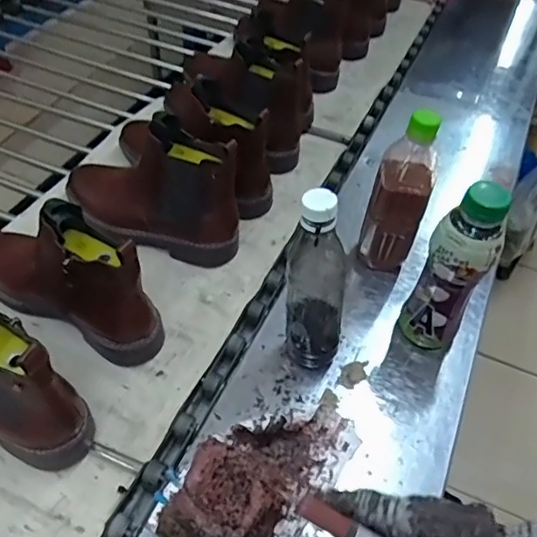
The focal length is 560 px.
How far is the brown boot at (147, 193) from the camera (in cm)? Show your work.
Opposite edges: (66, 189), (234, 189)
True size ~ 20.8 cm
Size in the image = 234 - 66 = 168 px
Depth = focal length * true size / size in the image = 560 * 20.8 / 168 = 69.3 cm
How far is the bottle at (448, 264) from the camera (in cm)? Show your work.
Opposite edges: (497, 183), (416, 346)
True size ~ 18.4 cm
Size in the image = sqrt((497 - 416)**2 + (346 - 183)**2) = 182 px
Depth = focal length * true size / size in the image = 560 * 18.4 / 182 = 56.6 cm
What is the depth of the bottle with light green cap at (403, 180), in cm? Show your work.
Opposite edges: (427, 109), (377, 270)
True size ~ 19.5 cm
Size in the image = sqrt((427 - 377)**2 + (270 - 109)**2) = 169 px
Depth = focal length * true size / size in the image = 560 * 19.5 / 169 = 64.6 cm
